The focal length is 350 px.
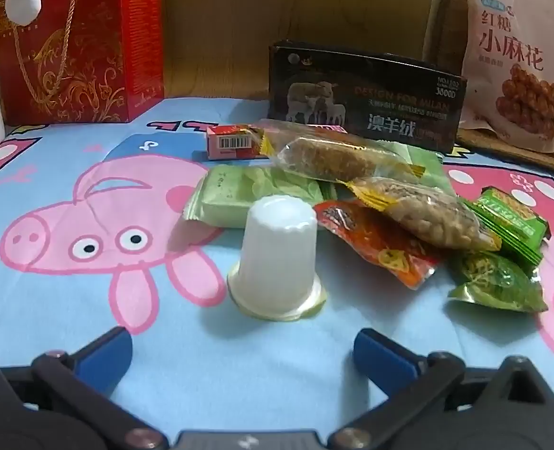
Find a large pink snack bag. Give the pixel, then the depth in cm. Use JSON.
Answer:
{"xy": [519, 66], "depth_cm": 33.7}

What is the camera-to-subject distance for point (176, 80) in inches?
17.36

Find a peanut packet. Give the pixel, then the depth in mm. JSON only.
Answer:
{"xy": [425, 213], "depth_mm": 171}

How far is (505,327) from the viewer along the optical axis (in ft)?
0.511

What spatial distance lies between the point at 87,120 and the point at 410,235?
36.0 cm

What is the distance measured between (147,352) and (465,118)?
45.7 centimetres

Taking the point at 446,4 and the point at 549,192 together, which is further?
the point at 446,4

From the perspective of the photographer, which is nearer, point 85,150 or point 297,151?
point 297,151

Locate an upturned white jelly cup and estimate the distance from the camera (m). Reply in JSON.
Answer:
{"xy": [277, 261], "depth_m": 0.145}

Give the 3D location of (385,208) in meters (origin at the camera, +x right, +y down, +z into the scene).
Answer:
(0.053, -0.008, 0.167)

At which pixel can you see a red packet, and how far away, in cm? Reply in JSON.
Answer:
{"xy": [376, 246], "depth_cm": 17.1}

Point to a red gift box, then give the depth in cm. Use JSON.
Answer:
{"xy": [81, 42], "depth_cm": 30.0}

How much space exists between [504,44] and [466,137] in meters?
0.145

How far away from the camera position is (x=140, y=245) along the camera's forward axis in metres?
0.187

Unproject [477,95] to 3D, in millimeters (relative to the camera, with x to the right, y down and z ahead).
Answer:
(264, -172, 387)

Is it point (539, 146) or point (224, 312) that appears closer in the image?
point (224, 312)

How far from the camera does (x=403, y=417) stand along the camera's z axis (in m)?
0.065

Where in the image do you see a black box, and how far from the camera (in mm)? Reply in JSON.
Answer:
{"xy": [367, 99], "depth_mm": 319}

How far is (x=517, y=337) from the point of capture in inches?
5.92

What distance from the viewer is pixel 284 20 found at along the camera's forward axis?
1.320 feet

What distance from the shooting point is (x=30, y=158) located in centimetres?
27.3

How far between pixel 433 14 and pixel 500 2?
10.3 cm

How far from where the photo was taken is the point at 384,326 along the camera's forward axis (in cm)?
15.5
